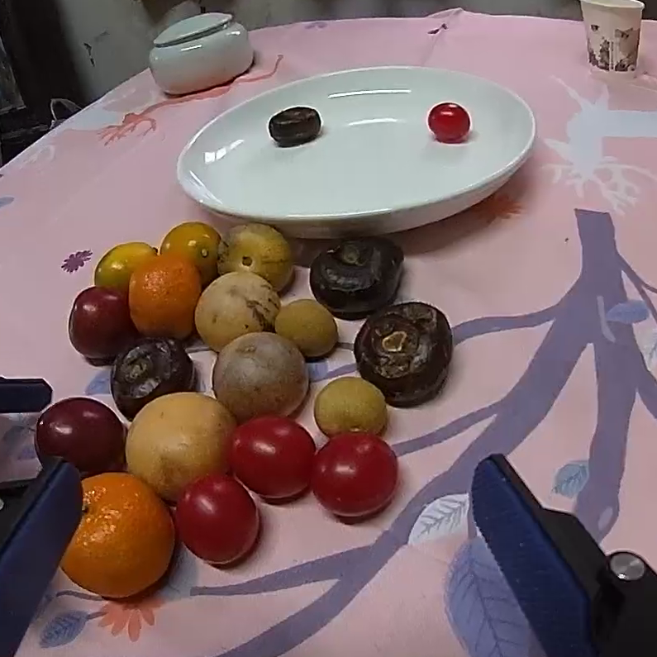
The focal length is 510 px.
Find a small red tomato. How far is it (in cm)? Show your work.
Position in the image: (270, 455)
Edges: (264, 498), (278, 417)
Size in pixels = √((278 − 264)² + (498 − 417)²) = 82 px
True size ≈ 3.0 cm
Depth = focal length × true size ÷ size in pixels = 510 × 3.0 ÷ 82 = 18.7 cm
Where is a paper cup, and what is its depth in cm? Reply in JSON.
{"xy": [610, 16], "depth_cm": 34.7}
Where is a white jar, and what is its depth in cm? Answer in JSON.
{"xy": [197, 53], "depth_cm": 56.2}
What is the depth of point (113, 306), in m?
0.254
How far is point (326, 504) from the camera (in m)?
0.167
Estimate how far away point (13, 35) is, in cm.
123.1
